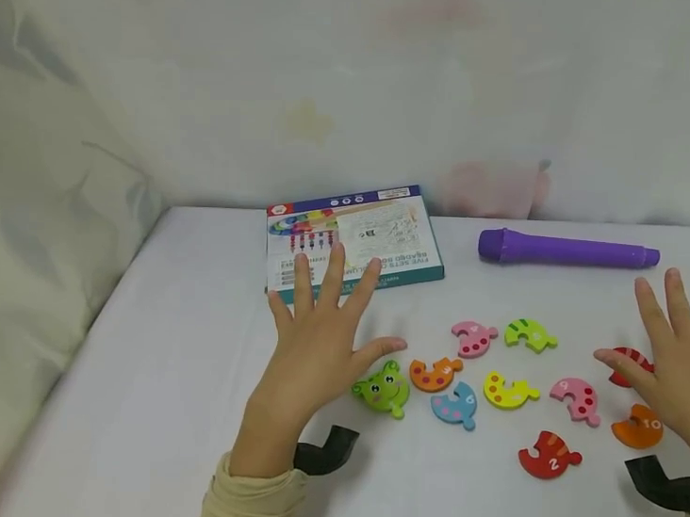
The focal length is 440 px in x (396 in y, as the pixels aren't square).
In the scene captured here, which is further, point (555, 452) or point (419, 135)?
point (419, 135)

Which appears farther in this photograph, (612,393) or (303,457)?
(612,393)

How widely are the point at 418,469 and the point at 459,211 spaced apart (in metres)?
0.411

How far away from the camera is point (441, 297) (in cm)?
56.1

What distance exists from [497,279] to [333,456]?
31.4 cm

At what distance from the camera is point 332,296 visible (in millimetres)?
414

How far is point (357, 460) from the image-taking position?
1.455ft

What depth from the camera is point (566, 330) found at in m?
0.496

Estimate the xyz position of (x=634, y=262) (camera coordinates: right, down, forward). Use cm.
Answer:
(37.6, 0.3, 52.0)

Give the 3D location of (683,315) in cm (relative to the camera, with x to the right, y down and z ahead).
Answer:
(29.8, 5.5, 34.1)

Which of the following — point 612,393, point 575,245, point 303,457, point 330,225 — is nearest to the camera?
point 303,457

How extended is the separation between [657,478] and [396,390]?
26.4 cm

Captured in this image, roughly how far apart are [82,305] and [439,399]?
1.535ft

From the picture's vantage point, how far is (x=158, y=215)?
756 millimetres

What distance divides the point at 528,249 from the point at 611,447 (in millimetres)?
275

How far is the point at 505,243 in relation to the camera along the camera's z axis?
0.554m

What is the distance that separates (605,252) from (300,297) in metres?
0.394

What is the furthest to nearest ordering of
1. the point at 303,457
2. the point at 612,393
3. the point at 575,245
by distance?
1. the point at 575,245
2. the point at 612,393
3. the point at 303,457

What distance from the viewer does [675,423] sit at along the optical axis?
290 mm

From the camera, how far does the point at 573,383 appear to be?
44.7cm

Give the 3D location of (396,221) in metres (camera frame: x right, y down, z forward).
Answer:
(0.072, -0.056, 0.617)

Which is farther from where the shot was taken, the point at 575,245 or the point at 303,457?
the point at 575,245

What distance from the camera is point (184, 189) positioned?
28.34 inches
